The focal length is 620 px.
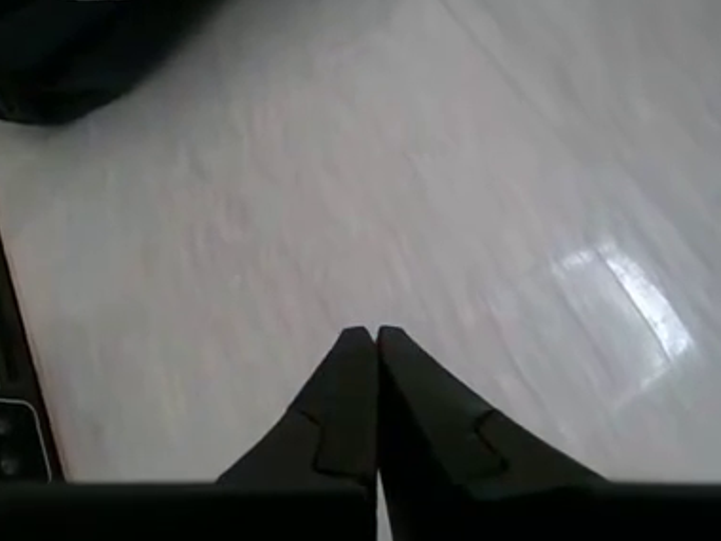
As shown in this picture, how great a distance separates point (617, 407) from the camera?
239mm

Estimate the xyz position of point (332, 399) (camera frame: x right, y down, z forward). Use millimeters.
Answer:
(-4, 16, 76)

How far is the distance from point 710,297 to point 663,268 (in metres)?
0.019

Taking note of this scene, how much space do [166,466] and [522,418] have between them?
0.155 meters

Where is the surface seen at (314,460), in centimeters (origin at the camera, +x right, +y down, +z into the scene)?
(-0.5, 1.9, 6.2)

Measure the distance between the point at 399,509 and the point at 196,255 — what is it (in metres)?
0.237

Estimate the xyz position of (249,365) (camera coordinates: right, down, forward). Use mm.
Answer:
(-51, 43, 277)

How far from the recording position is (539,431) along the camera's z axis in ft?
0.795

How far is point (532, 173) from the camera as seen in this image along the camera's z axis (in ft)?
0.905

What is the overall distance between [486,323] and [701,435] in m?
0.084

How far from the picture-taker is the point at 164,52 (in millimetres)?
347

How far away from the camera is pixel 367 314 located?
272 mm

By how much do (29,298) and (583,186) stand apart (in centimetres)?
28.2

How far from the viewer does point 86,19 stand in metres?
0.300

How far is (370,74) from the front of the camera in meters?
0.311

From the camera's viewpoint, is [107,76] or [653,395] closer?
[653,395]

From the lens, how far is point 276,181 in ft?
0.997

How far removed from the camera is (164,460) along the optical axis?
10.72 inches

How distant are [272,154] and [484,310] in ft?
0.433
